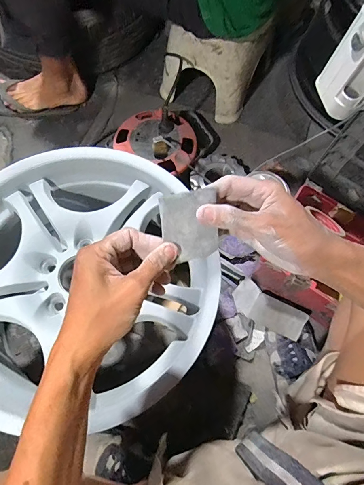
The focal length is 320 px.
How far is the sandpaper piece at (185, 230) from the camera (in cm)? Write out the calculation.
Endpoints: (188, 191), (188, 261)
Actual span ≈ 6.9 cm
Span in pixels = 261 - 191 = 70 px
Distance = focal length · actual span / span in pixels = 320 · 6.9 / 70 = 31.5 cm
